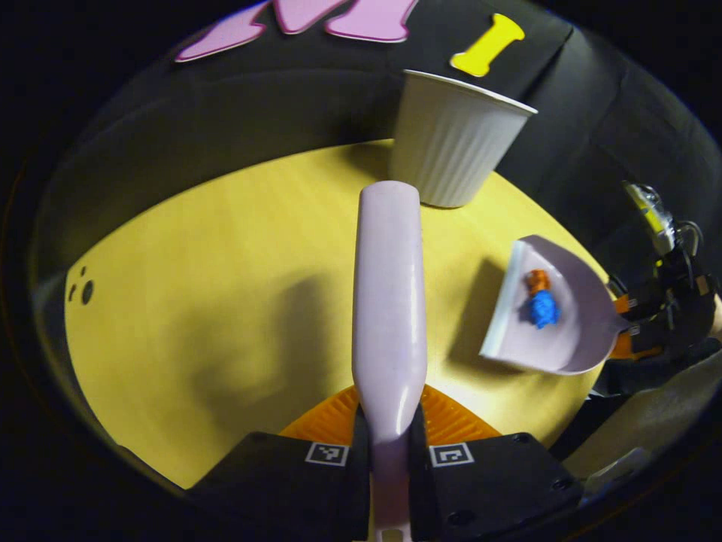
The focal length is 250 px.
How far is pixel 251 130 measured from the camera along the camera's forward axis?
12.38 inches

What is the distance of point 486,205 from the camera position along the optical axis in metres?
0.383

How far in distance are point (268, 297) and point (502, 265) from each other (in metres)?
0.314

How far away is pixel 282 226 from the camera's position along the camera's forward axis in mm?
314

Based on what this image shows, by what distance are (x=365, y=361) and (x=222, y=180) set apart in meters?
0.459

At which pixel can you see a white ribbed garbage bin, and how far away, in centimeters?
(453, 144), 24.4 centimeters

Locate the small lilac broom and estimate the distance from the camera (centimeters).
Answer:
(389, 294), 11.2 centimeters

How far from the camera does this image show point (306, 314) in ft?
0.805

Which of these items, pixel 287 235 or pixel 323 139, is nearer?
pixel 287 235

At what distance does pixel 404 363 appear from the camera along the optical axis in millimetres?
98

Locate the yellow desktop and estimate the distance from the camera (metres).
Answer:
(221, 301), 0.247 metres

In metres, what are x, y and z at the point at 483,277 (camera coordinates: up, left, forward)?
(-0.009, -0.161, 0.289)

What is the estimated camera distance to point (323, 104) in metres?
0.325

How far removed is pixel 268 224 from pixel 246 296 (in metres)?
0.123

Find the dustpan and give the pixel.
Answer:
(567, 330)

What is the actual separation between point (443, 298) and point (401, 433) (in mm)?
205

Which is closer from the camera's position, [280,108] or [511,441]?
[511,441]

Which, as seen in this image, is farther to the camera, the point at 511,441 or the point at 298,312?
the point at 298,312

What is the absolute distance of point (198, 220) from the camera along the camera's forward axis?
1.057 ft

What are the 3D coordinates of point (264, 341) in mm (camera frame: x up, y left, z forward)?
(-81, 101, 225)

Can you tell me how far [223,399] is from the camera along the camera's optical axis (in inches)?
7.25
